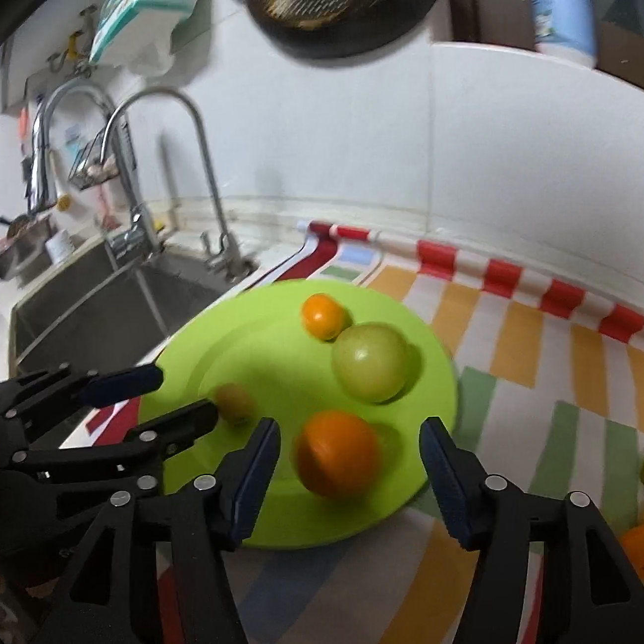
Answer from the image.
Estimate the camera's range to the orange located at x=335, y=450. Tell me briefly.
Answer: Approximately 12.3cm.
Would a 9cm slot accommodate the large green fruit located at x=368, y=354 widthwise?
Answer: Yes.
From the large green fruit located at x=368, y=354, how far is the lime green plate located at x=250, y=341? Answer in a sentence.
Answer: The distance is about 11.7cm.
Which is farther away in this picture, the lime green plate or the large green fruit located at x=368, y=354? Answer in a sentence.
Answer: I think the lime green plate.
